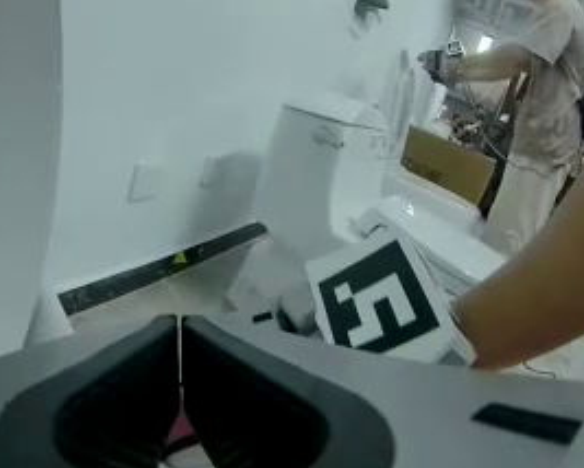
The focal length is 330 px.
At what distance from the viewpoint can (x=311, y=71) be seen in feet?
3.52

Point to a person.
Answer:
(547, 68)

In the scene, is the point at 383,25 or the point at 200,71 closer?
the point at 200,71

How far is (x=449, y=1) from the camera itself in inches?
123.91

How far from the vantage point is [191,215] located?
89.9cm

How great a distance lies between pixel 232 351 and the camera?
89mm

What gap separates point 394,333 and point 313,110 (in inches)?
24.45

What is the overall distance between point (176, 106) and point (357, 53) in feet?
3.50

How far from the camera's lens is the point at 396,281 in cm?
17.4

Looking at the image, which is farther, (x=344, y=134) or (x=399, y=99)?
(x=399, y=99)

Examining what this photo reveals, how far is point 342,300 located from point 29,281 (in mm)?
165

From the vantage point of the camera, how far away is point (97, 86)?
0.44 metres

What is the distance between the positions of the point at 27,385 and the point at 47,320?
131mm

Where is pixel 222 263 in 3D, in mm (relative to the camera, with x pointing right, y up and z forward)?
(-228, -103, 1110)

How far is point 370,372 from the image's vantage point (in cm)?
8.4

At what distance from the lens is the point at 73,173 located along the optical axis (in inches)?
19.39

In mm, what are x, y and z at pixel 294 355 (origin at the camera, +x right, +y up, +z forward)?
(1, -32, 90)
